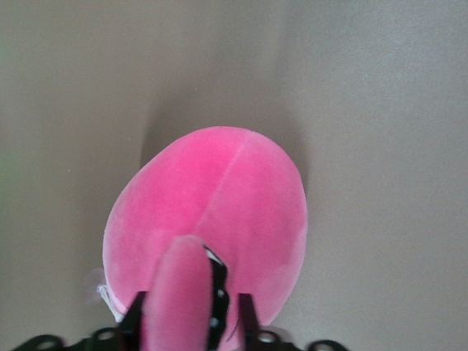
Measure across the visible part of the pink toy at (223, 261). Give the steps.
Real size ~ 12.4 cm
Opposite edges: (104, 264), (302, 260)
Size in pixels = sqrt((302 - 104)**2 + (264 - 260)**2) = 198 px
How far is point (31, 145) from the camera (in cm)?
34.0
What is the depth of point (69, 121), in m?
0.32
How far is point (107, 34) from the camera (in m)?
0.28
